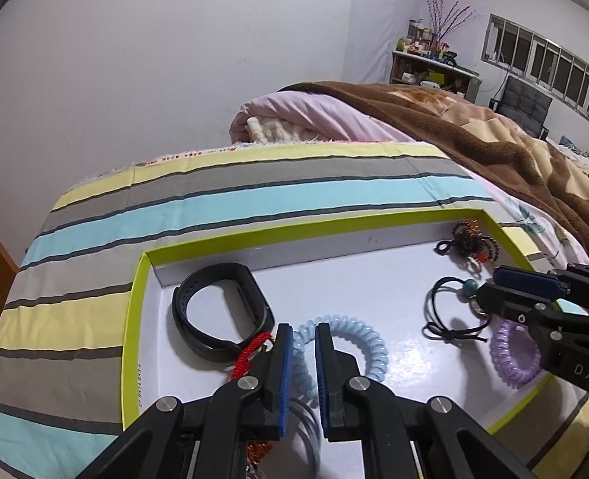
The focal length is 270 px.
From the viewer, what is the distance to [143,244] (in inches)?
7.92

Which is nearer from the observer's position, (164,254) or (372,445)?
(372,445)

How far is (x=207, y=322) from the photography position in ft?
0.494

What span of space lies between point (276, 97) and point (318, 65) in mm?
1122

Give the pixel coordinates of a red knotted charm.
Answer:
(249, 353)

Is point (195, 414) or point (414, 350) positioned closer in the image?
point (195, 414)

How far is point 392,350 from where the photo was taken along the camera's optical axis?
140 mm

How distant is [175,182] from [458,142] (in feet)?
2.004

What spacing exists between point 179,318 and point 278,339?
65 millimetres

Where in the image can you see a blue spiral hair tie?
(355, 337)

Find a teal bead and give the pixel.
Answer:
[471,287]

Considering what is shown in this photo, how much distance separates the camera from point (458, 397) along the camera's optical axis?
0.373 feet

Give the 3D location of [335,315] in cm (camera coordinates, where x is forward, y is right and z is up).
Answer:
(15.3, 2.4, -4.5)

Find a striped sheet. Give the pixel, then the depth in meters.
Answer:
(245,194), 0.253 meters

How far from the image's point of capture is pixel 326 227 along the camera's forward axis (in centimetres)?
17.6

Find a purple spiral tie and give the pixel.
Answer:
(513, 358)

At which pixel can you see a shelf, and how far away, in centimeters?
(431, 68), 177.7 centimeters

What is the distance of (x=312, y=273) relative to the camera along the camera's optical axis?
0.180 meters

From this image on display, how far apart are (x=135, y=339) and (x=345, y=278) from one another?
0.137 m

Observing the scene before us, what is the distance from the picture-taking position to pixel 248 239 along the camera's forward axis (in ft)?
0.543

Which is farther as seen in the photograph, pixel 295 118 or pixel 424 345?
pixel 295 118

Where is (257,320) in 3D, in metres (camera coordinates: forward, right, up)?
(0.137, -0.020, -0.043)

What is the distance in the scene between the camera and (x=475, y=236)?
186 mm
